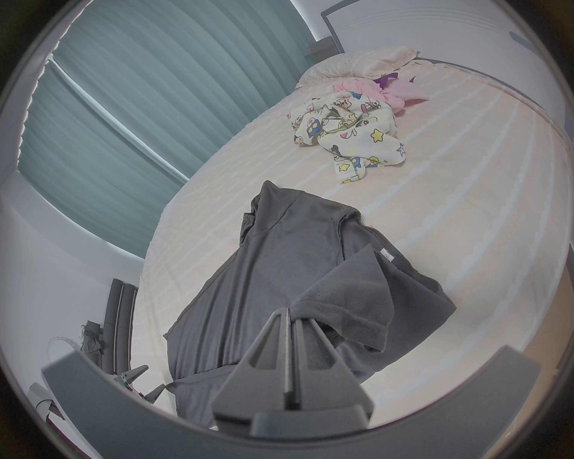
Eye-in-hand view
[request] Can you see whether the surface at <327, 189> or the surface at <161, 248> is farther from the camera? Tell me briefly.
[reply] Farther: the surface at <161, 248>
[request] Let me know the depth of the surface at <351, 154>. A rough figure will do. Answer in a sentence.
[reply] I'd estimate 27 centimetres.
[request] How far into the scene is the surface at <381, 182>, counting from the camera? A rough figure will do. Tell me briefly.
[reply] About 24 centimetres.
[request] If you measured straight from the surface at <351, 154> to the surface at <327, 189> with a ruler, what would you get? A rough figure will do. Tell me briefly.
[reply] approx 8 centimetres
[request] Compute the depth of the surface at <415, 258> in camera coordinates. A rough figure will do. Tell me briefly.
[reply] 16 centimetres, roughly.
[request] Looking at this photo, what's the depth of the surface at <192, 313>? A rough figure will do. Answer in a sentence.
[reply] That's 32 centimetres.
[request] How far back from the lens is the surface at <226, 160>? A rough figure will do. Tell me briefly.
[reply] About 76 centimetres from the camera.
